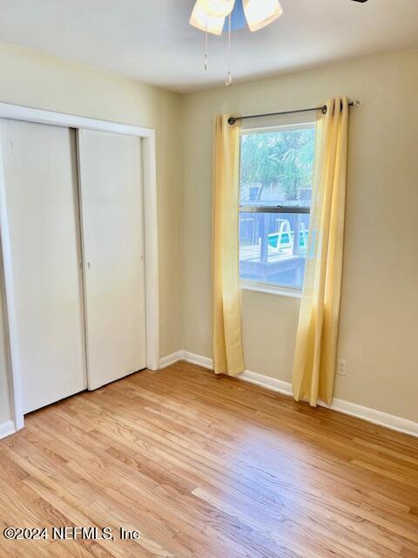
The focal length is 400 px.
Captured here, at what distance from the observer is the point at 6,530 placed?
75.1 inches

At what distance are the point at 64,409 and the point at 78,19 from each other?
8.21 ft

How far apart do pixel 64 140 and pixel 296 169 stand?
1712 millimetres

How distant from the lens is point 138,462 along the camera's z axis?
2418mm

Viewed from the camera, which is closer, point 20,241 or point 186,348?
point 20,241

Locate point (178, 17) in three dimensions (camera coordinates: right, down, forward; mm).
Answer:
(-150, -1303, 2020)

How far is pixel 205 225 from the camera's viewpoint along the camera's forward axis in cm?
361

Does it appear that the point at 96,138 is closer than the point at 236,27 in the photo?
No

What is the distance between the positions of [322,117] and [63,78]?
1785 millimetres

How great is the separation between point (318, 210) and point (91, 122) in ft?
5.75

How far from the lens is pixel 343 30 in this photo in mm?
2174

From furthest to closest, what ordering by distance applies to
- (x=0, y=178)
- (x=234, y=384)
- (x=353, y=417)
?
(x=234, y=384) → (x=353, y=417) → (x=0, y=178)

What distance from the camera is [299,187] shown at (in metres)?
3.07

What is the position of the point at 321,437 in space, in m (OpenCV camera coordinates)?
(0.75, 1.06, 2.70)

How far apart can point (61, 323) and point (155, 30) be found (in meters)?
2.04

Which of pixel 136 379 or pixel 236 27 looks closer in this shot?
pixel 236 27

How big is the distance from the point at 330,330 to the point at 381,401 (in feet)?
1.96

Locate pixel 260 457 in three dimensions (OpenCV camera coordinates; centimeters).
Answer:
(32, 110, 249)

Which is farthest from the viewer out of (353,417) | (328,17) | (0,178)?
(353,417)

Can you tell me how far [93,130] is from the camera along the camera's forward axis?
3004 millimetres

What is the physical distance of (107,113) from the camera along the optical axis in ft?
9.98

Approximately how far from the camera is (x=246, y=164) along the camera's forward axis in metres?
3.32

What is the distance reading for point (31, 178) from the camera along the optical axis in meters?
2.72
